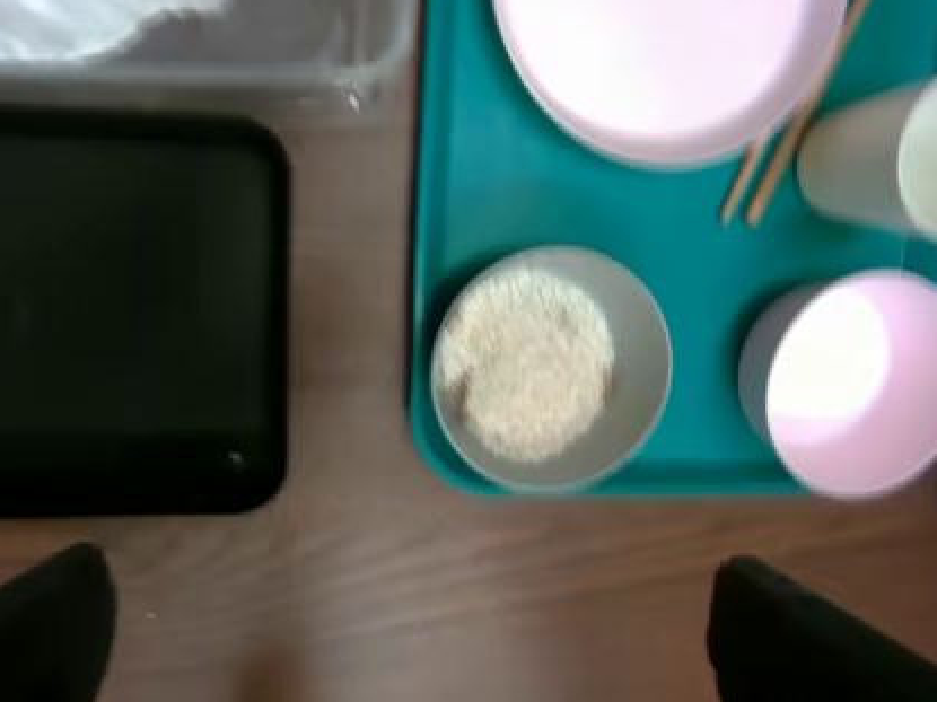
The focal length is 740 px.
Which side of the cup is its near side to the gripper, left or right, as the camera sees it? left
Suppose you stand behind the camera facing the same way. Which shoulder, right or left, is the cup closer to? right
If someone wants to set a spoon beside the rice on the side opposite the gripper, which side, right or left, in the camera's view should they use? right
